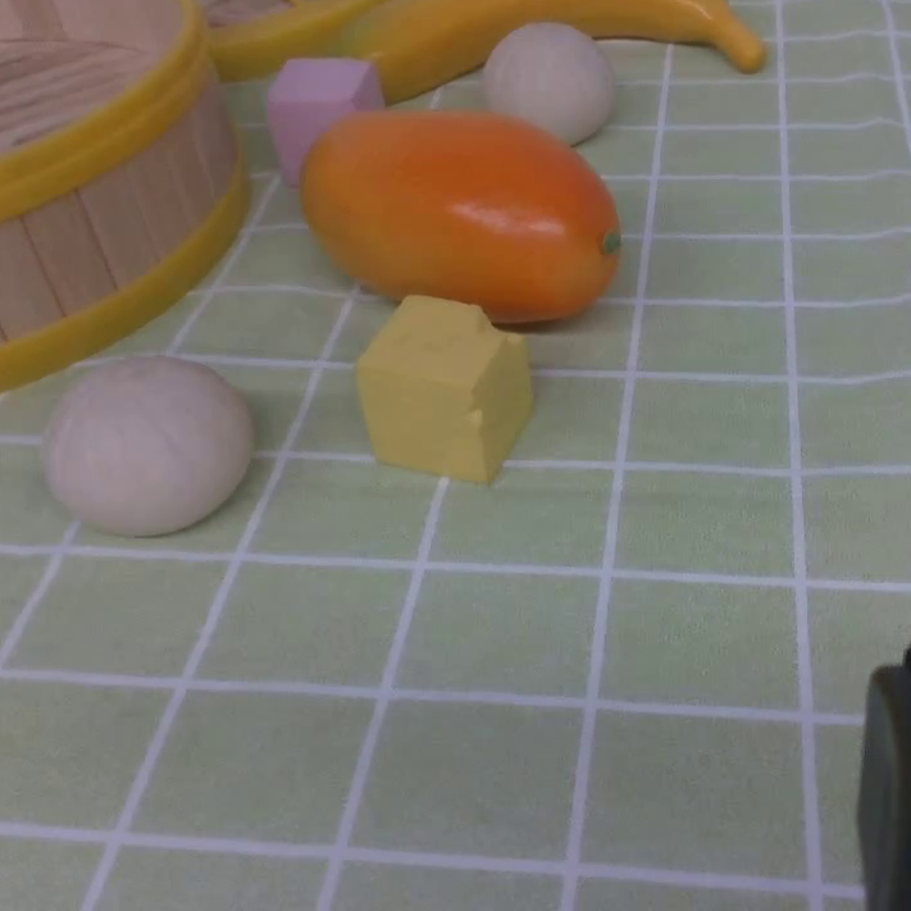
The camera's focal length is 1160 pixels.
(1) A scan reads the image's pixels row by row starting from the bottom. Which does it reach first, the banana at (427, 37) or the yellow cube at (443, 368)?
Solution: the yellow cube
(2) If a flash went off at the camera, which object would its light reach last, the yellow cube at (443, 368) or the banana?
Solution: the banana
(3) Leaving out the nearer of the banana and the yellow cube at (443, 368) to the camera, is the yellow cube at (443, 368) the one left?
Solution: no
